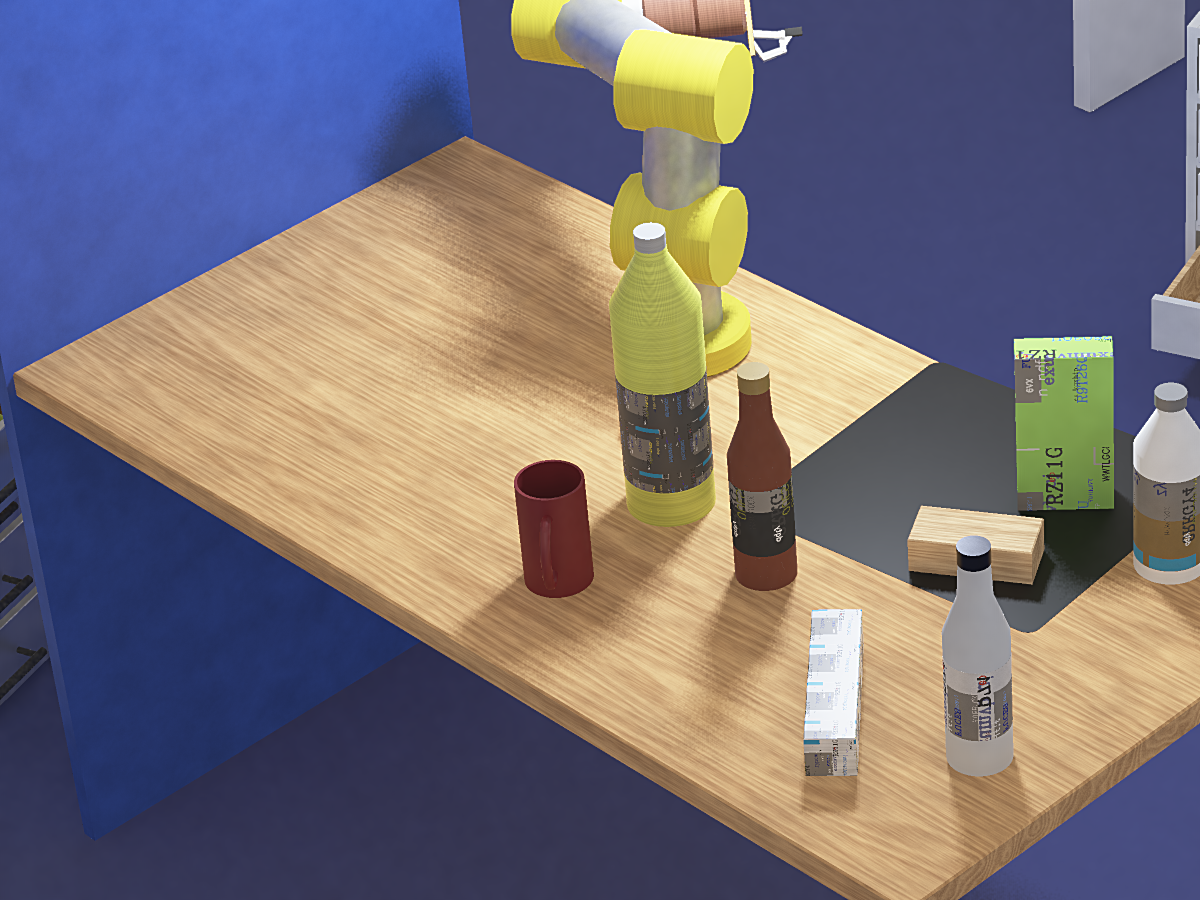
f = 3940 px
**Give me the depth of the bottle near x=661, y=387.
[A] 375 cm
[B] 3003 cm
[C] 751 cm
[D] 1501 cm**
[A]

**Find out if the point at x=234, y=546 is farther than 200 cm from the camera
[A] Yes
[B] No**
[A]

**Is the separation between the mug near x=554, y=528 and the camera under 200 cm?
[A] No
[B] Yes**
[A]

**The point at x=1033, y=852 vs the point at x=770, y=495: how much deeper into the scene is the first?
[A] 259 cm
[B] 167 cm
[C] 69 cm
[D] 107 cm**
[C]

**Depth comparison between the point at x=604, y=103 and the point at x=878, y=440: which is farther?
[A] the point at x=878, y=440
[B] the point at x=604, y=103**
[B]

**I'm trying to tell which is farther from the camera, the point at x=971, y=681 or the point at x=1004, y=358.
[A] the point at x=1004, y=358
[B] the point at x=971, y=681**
[A]

